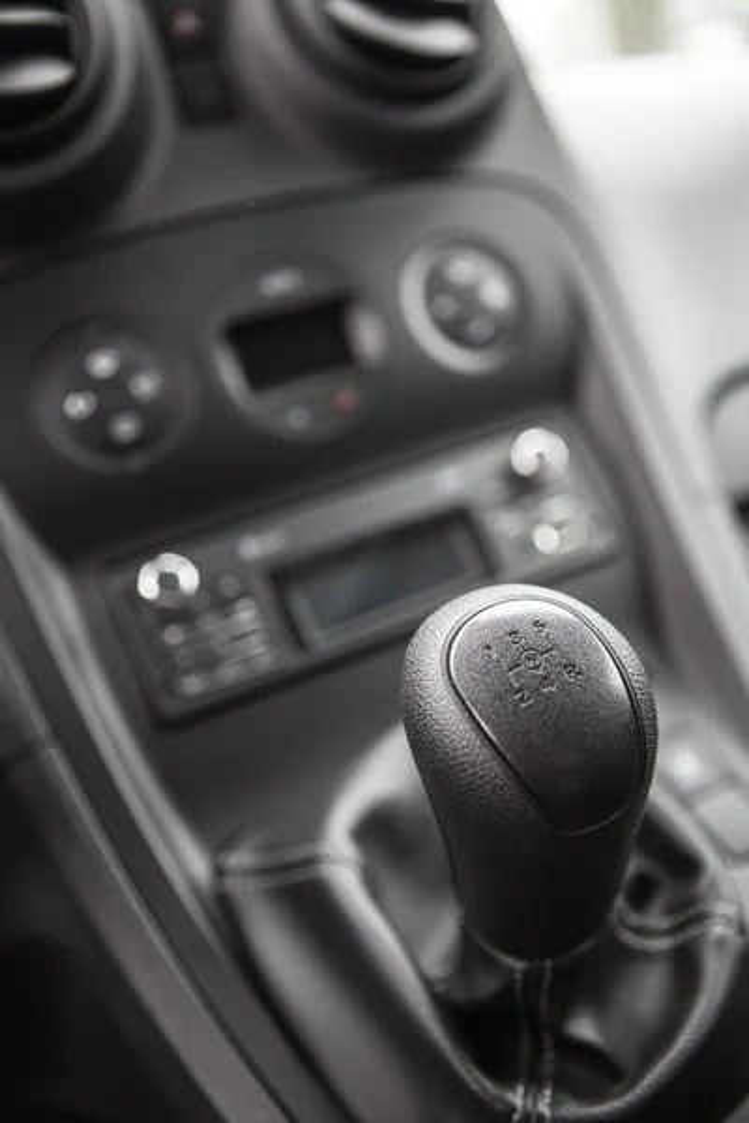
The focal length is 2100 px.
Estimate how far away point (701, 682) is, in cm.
78.4
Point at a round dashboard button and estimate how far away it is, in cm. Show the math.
Pixel: (109, 397)
Edges: (53, 347), (165, 446)
Span in pixels = √((165 - 53)² + (446 - 347)²) = 149 px
Physical span ≈ 5.2 cm
Distance from the camera = focal length · physical span / span in pixels = 2100 · 5.2 / 149 = 73.3 cm
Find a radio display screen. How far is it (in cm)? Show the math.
Pixel: (382, 579)
Edges: (291, 614), (478, 543)
Span in pixels = √((478 - 291)² + (614 - 543)²) = 200 px
Physical span ≈ 7.2 cm
Distance from the camera = focal length · physical span / span in pixels = 2100 · 7.2 / 200 = 75.6 cm
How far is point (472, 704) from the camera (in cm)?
56.3
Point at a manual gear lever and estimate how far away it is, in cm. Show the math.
Pixel: (530, 762)
Edges: (512, 586), (553, 957)
Span in pixels = √((553 - 512)² + (957 - 586)²) = 373 px
Physical span ≈ 10.1 cm
Distance from the camera = focal length · physical span / span in pixels = 2100 · 10.1 / 373 = 56.9 cm
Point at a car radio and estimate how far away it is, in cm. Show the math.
Pixel: (354, 568)
Edges: (130, 650), (594, 481)
Span in pixels = √((594 - 130)² + (650 - 481)²) = 494 px
Physical span ≈ 17.6 cm
Distance from the camera = focal length · physical span / span in pixels = 2100 · 17.6 / 494 = 74.8 cm
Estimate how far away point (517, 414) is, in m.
0.789
